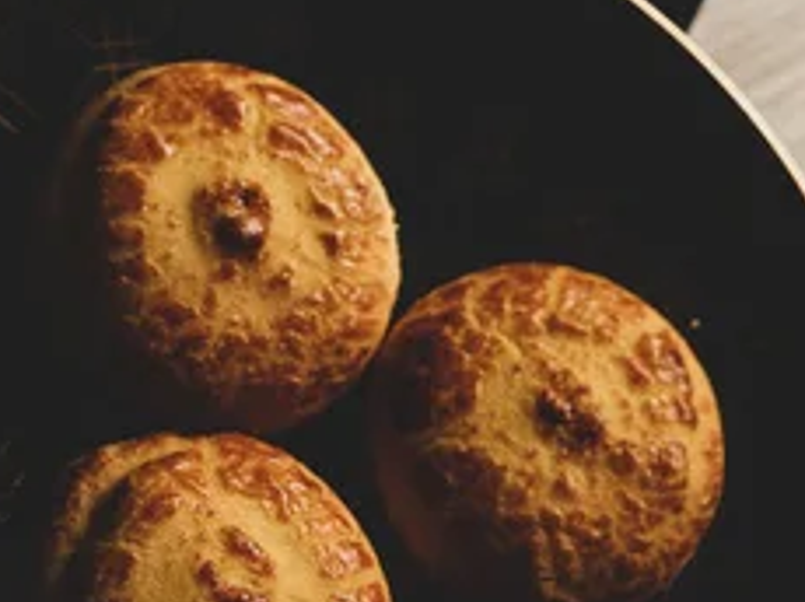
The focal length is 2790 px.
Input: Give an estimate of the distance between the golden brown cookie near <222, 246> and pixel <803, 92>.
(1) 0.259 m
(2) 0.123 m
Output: 2
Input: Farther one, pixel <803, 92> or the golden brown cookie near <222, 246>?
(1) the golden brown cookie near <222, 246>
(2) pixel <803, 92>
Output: 2
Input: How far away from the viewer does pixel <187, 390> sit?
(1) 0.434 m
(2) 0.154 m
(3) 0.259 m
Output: 1
